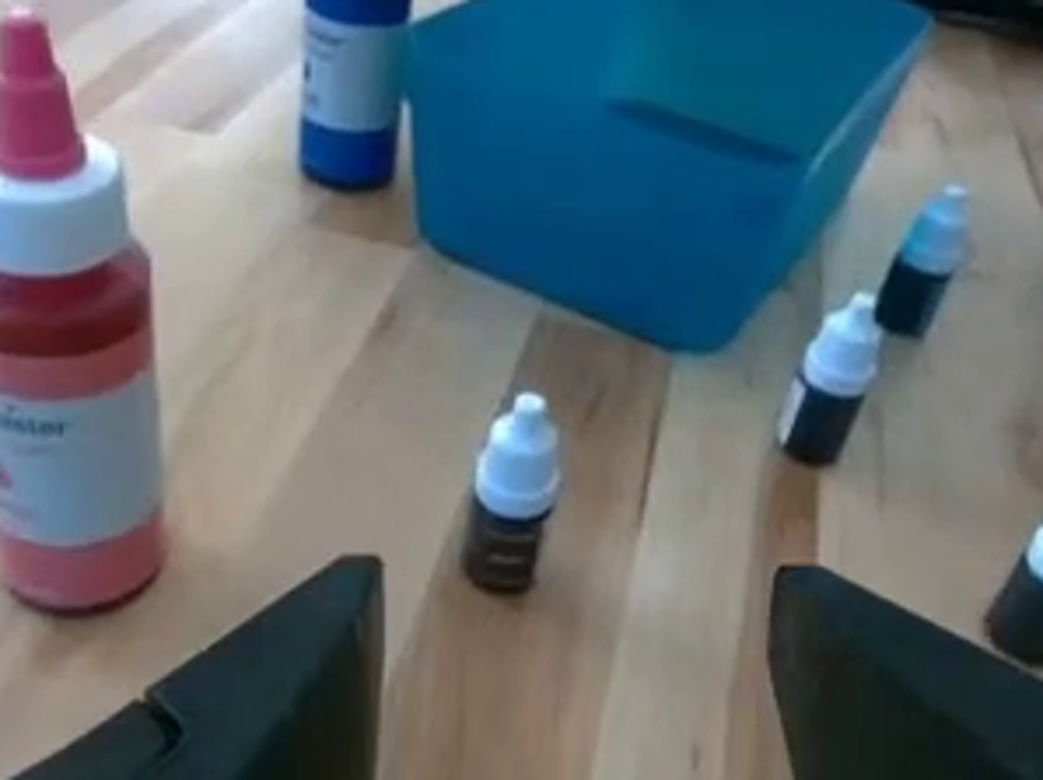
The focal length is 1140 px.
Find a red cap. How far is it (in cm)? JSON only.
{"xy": [33, 103], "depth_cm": 17.7}
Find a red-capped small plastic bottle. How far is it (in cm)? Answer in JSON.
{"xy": [47, 260], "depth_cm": 18.6}
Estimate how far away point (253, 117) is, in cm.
42.7
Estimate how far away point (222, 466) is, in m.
0.28
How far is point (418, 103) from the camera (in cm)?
33.8
